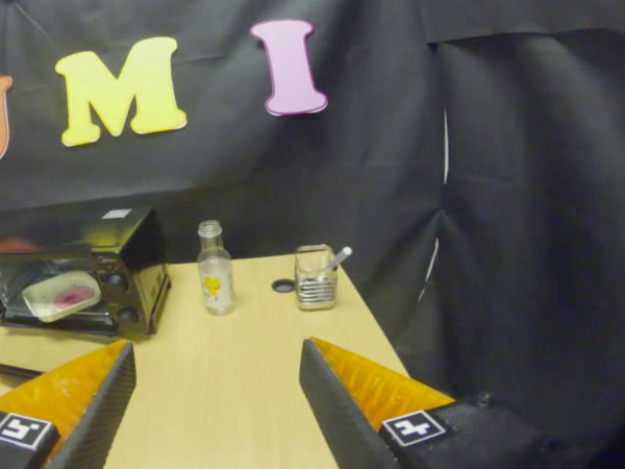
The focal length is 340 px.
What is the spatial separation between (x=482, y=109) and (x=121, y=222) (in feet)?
2.895

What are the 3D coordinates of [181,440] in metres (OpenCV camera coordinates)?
(-0.132, 0.289, 0.312)

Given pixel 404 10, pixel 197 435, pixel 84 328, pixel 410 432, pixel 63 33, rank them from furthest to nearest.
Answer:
pixel 404 10 > pixel 63 33 > pixel 84 328 > pixel 197 435 > pixel 410 432

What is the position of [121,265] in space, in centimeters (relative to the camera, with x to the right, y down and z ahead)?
(-27.9, 5.6, 43.4)

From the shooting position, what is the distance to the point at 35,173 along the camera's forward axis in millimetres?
654

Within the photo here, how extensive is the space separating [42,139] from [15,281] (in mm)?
468

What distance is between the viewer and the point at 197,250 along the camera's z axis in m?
0.838

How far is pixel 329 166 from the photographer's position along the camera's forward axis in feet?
2.796

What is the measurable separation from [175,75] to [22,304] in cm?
71.2

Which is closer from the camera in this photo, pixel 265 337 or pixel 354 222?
pixel 265 337

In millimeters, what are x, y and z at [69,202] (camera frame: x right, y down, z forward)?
(-647, -94, 720)

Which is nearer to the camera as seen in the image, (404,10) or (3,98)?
(3,98)

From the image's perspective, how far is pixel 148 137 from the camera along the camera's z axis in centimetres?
72.7

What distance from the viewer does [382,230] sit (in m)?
0.951

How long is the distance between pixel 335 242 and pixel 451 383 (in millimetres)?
659

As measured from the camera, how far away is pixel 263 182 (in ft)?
2.709

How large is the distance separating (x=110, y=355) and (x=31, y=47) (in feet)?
3.333

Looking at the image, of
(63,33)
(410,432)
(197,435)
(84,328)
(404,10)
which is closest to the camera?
(410,432)

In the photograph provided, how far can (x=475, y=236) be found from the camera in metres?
0.836

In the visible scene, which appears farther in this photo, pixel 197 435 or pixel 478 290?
pixel 478 290

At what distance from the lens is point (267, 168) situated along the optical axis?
0.816 meters

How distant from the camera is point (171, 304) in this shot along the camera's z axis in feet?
1.998

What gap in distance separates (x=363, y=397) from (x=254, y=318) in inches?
19.92
